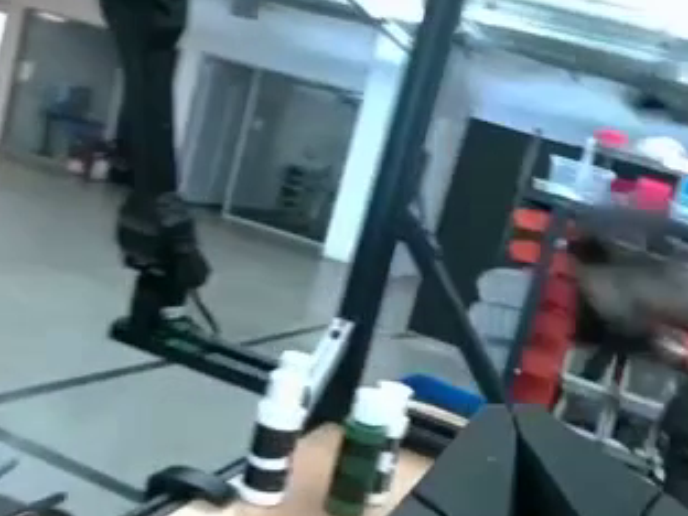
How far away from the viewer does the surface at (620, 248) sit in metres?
Around 0.22 m

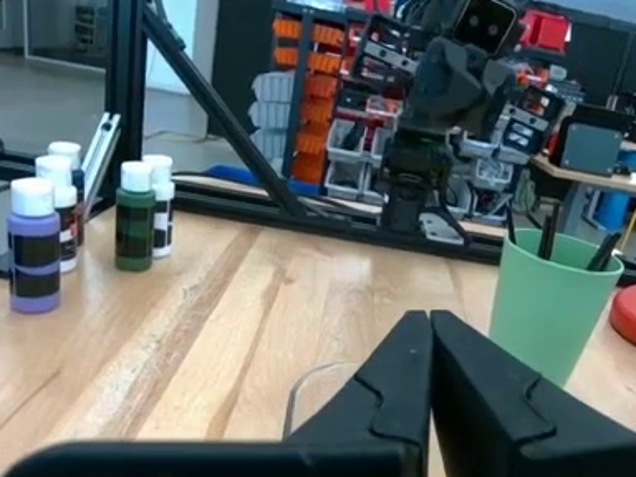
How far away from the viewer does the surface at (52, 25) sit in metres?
Around 4.67 m

